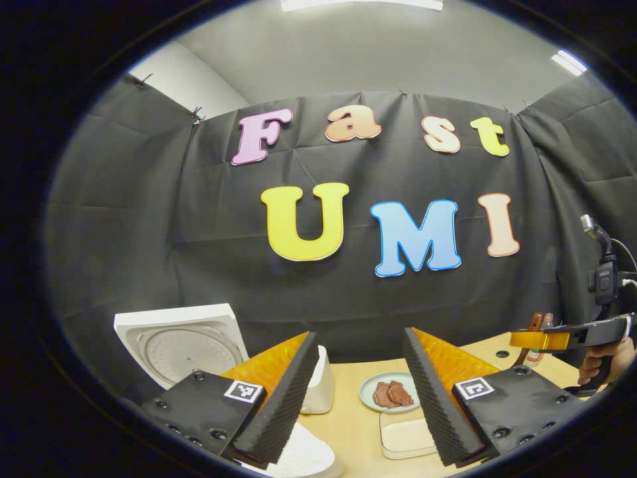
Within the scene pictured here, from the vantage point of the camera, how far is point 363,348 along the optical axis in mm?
770

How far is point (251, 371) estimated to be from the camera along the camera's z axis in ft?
0.30

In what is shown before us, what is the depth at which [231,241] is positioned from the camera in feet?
2.92

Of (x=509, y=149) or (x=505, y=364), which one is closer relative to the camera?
(x=505, y=364)

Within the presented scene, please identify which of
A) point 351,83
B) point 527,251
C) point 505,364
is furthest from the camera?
point 351,83

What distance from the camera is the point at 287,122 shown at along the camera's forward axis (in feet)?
3.06

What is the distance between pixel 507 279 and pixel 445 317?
37.3 cm

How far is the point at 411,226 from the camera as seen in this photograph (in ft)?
2.55

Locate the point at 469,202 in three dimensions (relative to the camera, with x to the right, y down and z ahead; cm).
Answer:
(64.7, -18.8, 73.8)

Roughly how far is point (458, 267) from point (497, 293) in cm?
27.5

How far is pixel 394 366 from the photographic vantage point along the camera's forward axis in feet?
2.10

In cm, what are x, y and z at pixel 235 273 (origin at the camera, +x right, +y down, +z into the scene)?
(-36.8, 16.8, 86.8)

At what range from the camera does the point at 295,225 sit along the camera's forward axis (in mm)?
875

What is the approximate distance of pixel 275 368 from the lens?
9.8 centimetres

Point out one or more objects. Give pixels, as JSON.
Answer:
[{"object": "shallow dish", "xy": [406, 435]}]

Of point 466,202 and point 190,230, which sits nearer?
point 466,202

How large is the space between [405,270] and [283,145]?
83.9cm

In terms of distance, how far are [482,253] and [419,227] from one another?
32.6cm
